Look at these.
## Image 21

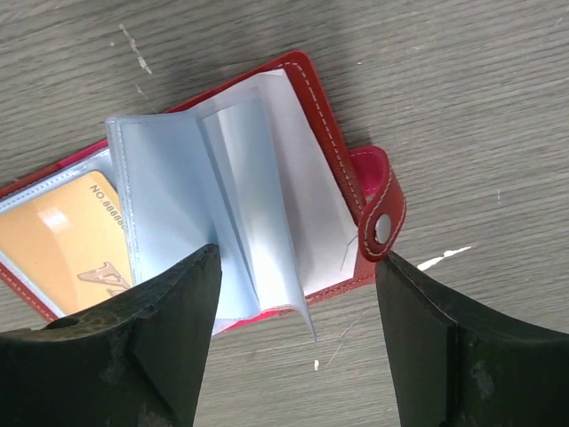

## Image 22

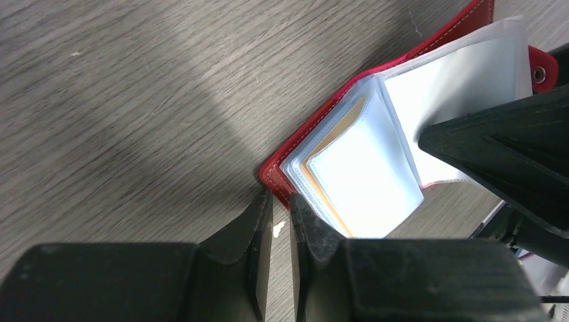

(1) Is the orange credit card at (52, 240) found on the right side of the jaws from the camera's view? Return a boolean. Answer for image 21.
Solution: false
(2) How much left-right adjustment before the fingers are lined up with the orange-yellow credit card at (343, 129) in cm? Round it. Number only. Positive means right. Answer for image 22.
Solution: 3
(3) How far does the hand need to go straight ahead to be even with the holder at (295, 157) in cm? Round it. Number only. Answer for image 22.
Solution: 1
